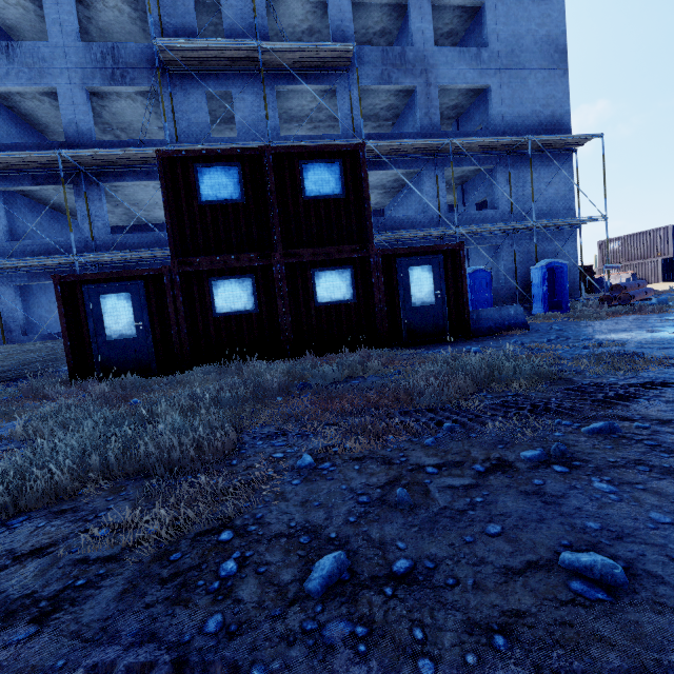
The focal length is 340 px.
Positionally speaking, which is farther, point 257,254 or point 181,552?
point 257,254

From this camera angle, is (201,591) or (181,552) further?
(181,552)

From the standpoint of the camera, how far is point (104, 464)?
2863 mm

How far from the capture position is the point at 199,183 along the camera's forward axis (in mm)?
7898

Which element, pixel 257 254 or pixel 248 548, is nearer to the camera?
pixel 248 548

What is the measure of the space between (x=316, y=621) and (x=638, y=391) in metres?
3.91

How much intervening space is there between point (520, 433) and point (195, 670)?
2.60 metres

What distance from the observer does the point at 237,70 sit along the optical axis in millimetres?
15055

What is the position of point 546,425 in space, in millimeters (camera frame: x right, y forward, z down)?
(1730, 2789, 736)

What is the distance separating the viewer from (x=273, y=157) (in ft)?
26.5

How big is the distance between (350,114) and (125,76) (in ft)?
32.5

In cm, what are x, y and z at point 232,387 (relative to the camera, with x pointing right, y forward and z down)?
(-156, 503, 75)

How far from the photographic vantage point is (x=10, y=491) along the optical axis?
2.42 meters

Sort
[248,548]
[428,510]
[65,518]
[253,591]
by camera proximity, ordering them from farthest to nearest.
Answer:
[65,518] → [428,510] → [248,548] → [253,591]

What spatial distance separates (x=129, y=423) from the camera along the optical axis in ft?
13.5

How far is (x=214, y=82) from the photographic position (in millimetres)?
15125

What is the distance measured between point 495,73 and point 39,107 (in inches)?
882

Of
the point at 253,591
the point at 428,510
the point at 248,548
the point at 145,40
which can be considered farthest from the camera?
the point at 145,40

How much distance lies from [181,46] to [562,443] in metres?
18.4

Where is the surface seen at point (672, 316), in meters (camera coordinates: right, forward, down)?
(9.35, 9.39, -0.57)

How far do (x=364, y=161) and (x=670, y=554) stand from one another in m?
8.77

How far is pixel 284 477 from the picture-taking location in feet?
7.96

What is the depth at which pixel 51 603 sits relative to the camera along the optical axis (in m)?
1.51
